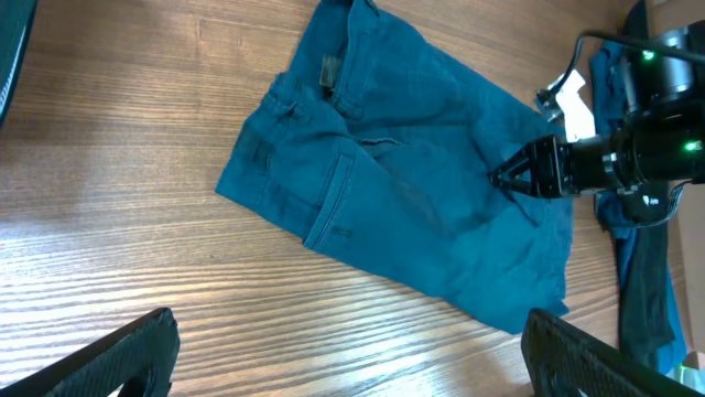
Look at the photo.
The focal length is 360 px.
1. How far forward, along the gripper's axis, is the fabric @ x=366, y=156 from the tips of the jaws?
To be level with the fabric @ x=366, y=156, the gripper must still advance 23.4 centimetres.
2. Looking at the gripper, is the fabric @ x=366, y=156 off to its left or its right?
Horizontally, the fabric @ x=366, y=156 is offset from the gripper to the right.
